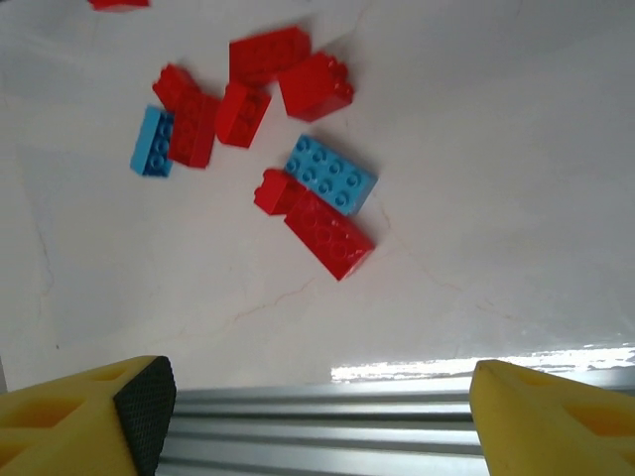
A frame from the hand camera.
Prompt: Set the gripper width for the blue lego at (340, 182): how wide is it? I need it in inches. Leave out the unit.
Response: 1.2

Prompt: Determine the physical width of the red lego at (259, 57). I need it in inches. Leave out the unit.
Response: 1.3

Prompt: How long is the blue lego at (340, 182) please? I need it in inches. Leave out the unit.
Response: 2.6

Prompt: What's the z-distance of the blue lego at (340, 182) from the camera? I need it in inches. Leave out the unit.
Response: 10.8

